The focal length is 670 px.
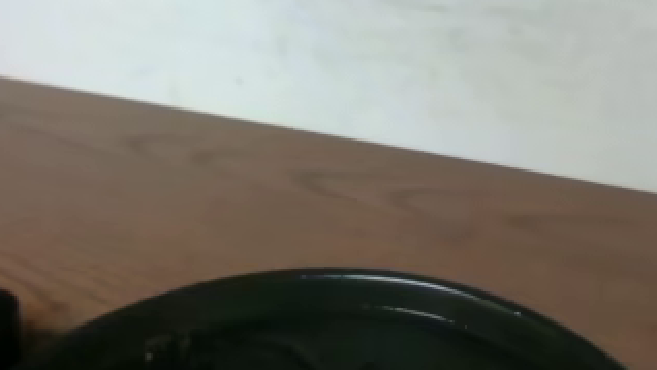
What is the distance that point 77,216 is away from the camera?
554mm

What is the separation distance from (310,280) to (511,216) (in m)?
0.210

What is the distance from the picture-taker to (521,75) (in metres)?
0.587

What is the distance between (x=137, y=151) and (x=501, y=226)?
0.356 m

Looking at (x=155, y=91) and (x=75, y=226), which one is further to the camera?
(x=155, y=91)

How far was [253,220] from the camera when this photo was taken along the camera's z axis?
1.789ft

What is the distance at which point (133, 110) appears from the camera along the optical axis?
0.786 metres

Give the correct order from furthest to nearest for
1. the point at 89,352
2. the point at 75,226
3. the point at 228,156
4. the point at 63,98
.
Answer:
the point at 63,98
the point at 228,156
the point at 75,226
the point at 89,352

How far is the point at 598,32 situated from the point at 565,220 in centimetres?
15.9

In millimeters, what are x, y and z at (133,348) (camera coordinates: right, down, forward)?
(-106, 91, 382)

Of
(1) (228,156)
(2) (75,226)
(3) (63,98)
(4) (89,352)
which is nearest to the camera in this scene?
(4) (89,352)

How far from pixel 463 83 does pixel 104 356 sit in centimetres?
39.0

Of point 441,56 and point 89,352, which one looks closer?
point 89,352

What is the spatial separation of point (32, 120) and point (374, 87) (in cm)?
36.7

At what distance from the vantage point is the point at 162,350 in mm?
382

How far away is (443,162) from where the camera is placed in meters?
0.647

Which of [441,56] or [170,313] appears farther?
[441,56]

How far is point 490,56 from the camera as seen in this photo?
23.32 inches

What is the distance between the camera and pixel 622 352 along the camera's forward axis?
380 millimetres

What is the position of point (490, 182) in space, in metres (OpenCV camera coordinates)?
(0.149, -0.002, 0.602)

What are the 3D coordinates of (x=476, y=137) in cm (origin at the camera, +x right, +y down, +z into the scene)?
(14.1, -4.5, 62.9)

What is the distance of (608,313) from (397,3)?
33.7cm

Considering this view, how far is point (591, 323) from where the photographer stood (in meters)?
0.409
